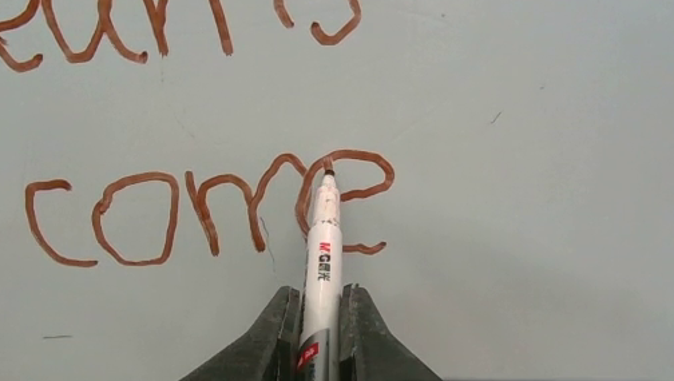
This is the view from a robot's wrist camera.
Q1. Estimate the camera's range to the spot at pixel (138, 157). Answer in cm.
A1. About 20.0 centimeters.

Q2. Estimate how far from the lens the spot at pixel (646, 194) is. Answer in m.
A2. Depth: 0.204 meters.

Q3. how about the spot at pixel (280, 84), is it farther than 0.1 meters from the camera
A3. Yes

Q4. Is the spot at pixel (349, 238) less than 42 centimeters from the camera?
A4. Yes

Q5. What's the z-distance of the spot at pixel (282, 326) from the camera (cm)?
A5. I'd estimate 11.0 centimeters.

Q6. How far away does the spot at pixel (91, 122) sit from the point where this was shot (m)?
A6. 0.197 meters from the camera.

